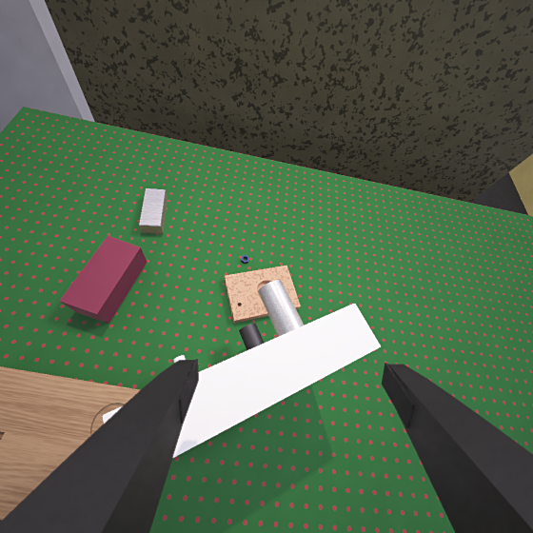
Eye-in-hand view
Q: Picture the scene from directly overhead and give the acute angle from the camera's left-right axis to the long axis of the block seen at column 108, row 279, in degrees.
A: 73
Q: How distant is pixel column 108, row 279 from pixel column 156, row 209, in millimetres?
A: 112
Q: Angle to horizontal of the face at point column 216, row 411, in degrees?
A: 0
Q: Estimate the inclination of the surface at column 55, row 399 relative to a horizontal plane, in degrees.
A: 0
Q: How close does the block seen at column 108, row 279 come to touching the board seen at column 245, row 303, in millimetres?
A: 97
